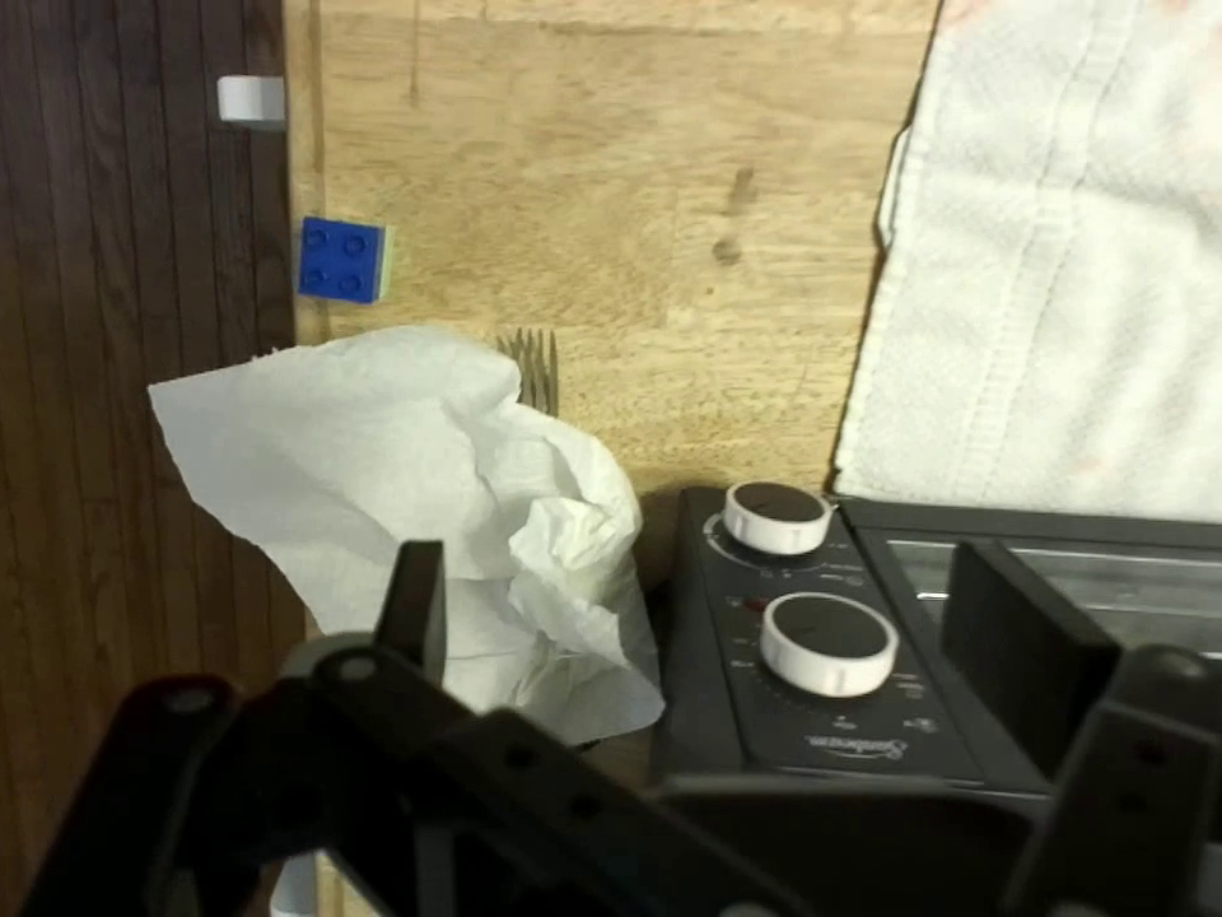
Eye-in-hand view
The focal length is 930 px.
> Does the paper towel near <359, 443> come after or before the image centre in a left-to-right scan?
before
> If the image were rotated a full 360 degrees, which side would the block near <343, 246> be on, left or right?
left
